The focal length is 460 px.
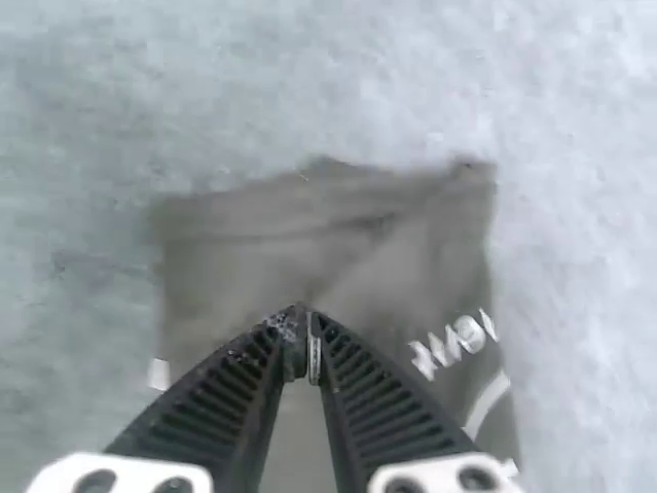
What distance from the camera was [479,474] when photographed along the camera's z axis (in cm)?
7.5

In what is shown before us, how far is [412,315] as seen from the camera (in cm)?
21.7

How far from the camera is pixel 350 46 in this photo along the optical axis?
0.201 meters

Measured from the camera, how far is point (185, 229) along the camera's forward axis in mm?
200

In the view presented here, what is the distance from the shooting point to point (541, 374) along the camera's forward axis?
24.1cm

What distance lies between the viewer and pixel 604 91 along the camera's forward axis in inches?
8.92

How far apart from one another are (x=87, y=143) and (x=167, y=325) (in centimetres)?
8.2

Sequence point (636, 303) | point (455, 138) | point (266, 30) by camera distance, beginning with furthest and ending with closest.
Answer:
point (636, 303), point (455, 138), point (266, 30)

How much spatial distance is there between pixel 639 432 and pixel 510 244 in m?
0.140

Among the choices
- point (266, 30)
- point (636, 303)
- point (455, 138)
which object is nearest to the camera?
point (266, 30)

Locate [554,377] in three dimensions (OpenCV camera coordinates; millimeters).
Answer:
(119, 69, 243)

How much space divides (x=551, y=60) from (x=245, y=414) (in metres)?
0.214

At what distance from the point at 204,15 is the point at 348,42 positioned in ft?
0.197

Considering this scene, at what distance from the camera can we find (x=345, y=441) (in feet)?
0.281

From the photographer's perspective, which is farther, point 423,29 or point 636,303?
point 636,303

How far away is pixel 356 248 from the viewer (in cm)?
21.4

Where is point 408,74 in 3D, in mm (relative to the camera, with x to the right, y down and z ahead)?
(36, -77, 208)

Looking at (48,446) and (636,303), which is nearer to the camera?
(48,446)

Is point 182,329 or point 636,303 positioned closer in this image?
point 182,329

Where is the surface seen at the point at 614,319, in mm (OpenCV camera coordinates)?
(152, 39, 245)

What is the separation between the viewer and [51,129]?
7.33 inches

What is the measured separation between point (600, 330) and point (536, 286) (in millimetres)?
47

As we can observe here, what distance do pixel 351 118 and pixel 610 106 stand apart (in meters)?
0.133
